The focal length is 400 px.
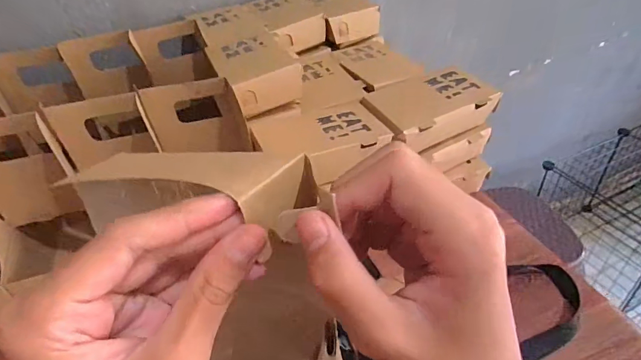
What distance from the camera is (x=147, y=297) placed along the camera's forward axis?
17.3cm

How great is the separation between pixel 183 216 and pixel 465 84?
17.56 inches

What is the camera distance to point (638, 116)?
1.413 metres

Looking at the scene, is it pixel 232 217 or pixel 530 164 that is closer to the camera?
pixel 232 217

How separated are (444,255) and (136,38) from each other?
21.94 inches

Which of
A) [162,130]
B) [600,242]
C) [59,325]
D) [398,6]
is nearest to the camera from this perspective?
[59,325]

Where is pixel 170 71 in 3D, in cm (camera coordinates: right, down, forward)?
(-22.3, -16.2, 60.2)

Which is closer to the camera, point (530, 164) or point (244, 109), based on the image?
point (244, 109)

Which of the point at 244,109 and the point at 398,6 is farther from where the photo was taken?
the point at 398,6

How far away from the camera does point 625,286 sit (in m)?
1.172

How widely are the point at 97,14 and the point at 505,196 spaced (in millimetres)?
959

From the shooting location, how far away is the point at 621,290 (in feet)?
3.895

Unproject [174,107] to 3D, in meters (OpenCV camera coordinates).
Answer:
(-0.159, -0.079, 0.442)

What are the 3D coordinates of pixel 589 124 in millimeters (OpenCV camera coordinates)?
(910, -188, 1356)

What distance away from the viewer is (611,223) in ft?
4.845

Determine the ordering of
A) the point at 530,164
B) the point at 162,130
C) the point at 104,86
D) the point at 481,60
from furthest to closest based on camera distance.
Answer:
1. the point at 530,164
2. the point at 481,60
3. the point at 104,86
4. the point at 162,130

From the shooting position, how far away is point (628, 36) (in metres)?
1.185

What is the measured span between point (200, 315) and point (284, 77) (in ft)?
1.221

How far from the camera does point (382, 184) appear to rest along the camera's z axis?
0.147 meters

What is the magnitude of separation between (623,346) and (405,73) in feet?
1.281

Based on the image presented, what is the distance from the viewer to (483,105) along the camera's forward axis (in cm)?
47.9

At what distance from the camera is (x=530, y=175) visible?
1.469 m

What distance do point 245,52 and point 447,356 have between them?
1.515 ft
